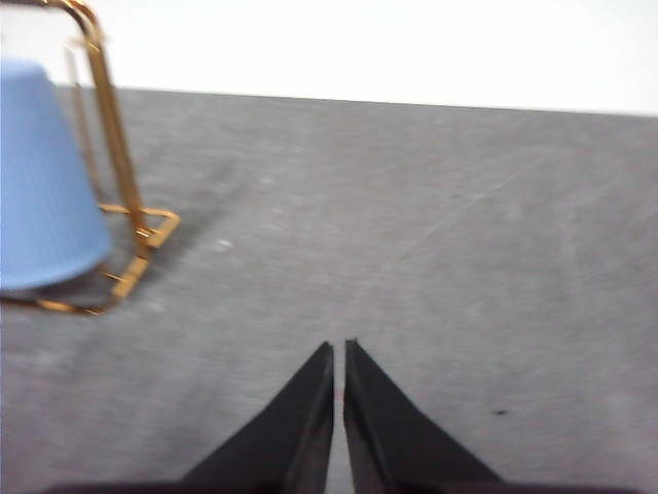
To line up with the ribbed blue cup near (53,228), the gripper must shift left.
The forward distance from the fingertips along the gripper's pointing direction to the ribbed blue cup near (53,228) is 5.4 in.
